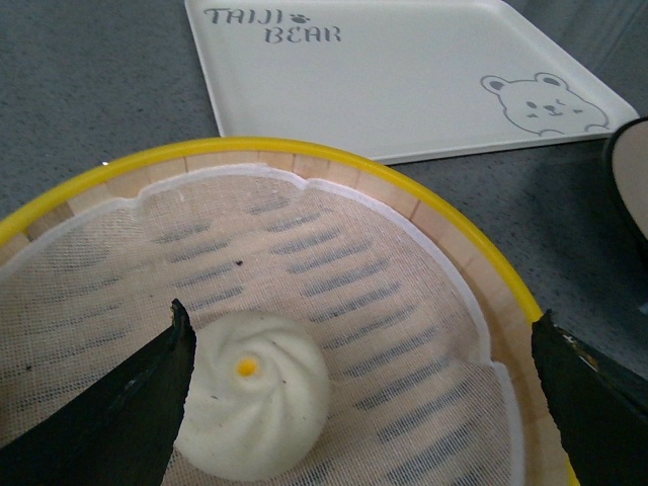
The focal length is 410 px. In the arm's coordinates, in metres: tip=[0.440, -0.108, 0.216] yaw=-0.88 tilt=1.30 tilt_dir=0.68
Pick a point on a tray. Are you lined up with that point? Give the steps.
Tray: pixel (281, 56)
Spot straight below the gripper: (329, 436)
Error right in the image ≈ -0.045 m
Error up in the image ≈ 0.321 m
Image right, in the arm's axes = (cos(yaw), sin(yaw)) = (cos(-0.88), sin(-0.88)) = (0.637, -0.771)
Image up, in the arm's axes = (-sin(yaw), cos(yaw)) = (0.771, 0.637)
Move = error right * image right + error up * image up = -0.045 * (0.637, -0.771) + 0.321 * (0.771, 0.637) = (0.219, 0.239) m
Target = tip + move = (0.440, -0.108) + (0.219, 0.239) = (0.659, 0.131) m
Length of the move = sqrt(0.219^2 + 0.239^2) = 0.324 m
Lined up (within 0.02 m)? 0.324 >= 0.02, so no
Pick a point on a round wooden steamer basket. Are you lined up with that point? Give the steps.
Round wooden steamer basket: pixel (509, 308)
Spot straight below the gripper: (329, 436)
Error right in the image ≈ 0.072 m
Error up in the image ≈ 0.043 m
Image right, in the arm's axes = (cos(yaw), sin(yaw)) = (cos(-0.88), sin(-0.88)) = (0.637, -0.771)
Image up, in the arm's axes = (-sin(yaw), cos(yaw)) = (0.771, 0.637)
Move = error right * image right + error up * image up = 0.072 * (0.637, -0.771) + 0.043 * (0.771, 0.637) = (0.079, -0.028) m
Target = tip + move = (0.440, -0.108) + (0.079, -0.028) = (0.519, -0.136) m
Length of the move = sqrt(0.079^2 + (-0.028)^2) = 0.084 m
Lined up (within 0.02 m)? 0.084 >= 0.02, so no
